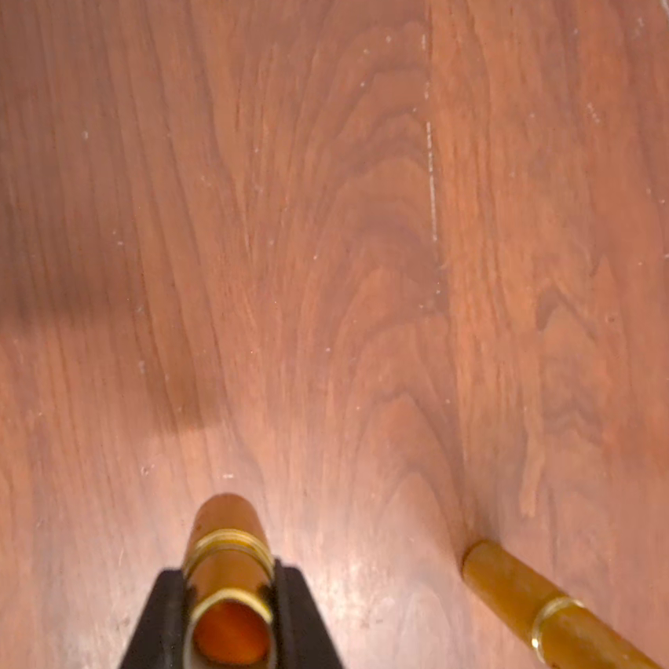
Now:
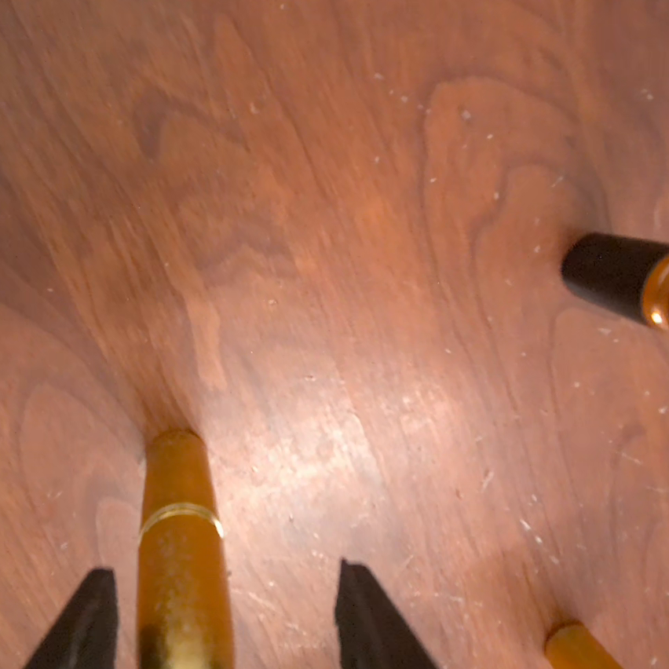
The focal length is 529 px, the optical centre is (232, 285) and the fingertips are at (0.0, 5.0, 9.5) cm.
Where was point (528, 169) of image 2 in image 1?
out of view
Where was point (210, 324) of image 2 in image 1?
[538, 462]
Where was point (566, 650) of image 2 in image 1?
out of view
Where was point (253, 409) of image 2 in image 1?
[545, 540]
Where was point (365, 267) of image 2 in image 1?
[642, 452]
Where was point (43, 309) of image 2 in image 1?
[437, 414]
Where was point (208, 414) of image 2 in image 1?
[514, 535]
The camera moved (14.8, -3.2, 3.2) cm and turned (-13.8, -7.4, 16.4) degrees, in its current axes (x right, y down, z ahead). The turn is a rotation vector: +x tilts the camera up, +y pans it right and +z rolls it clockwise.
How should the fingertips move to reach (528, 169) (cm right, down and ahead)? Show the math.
Same point in image 1: out of view, so can't triangulate
Depth: about 14.9 cm
Right of the camera: about 8.4 cm
Down from the camera: about -3.1 cm
From the fingertips = (right, down, depth) - fingertips = (8.4, -3.1, 14.9) - (0.0, 5.0, 9.5) = (8.4, -8.1, 5.4) cm
Between the fingers? no
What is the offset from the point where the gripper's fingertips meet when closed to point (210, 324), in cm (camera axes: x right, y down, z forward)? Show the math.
Same point in image 1: (538, 462)
Lens distortion: small
Without the rotation = (538, 462) rotated by (13.8, 7.4, -16.4) degrees = (647, 232)
Disparity in x = 647 - 210 = 437 px
Pixels from centre = 647 - 232 = 415 px
Depth = (focal length * move right - pixels from centre * move ahead) / disparity = (529 * 14.8 - 415 * 3.2) / 437 = (7829.2 - 1328) / 437 = 6501.2 / 437 = 14.9 cm
Right of the camera = (x - centre x) * depth / focal length = (210 - 232) * 14.9 / 529 = -0.6 cm
Down from the camera = (y - centre y) * depth / focal length = (324 - 285) * 14.9 / 529 = 1.1 cm
From the fingertips = (right, down, depth) - fingertips = (-0.6, 1.1, 14.9) - (0.0, 5.0, 9.5) = (-0.6, -3.9, 5.4) cm
Between the fingers? no
